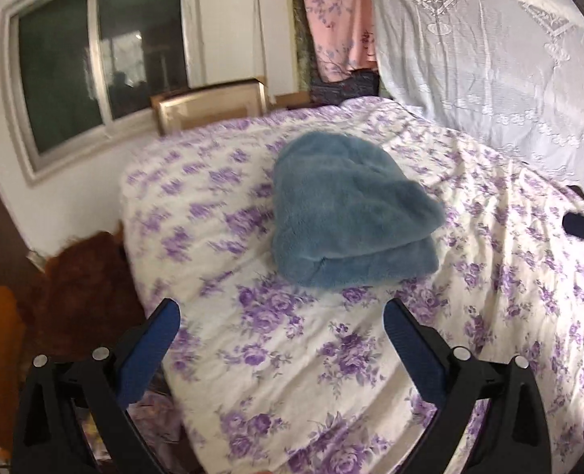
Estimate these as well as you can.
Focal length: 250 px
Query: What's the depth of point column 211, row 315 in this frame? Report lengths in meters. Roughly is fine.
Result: Its depth is about 0.24 meters.
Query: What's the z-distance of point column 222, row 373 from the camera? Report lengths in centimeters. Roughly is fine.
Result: Around 19 centimeters.
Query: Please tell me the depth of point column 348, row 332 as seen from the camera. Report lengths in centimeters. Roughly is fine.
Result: Depth: 22 centimeters.
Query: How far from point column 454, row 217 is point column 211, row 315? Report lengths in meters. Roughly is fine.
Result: I get 0.38 meters.
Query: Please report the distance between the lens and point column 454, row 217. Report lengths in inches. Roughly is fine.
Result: Looks like 14 inches.
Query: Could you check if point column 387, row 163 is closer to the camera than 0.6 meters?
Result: yes
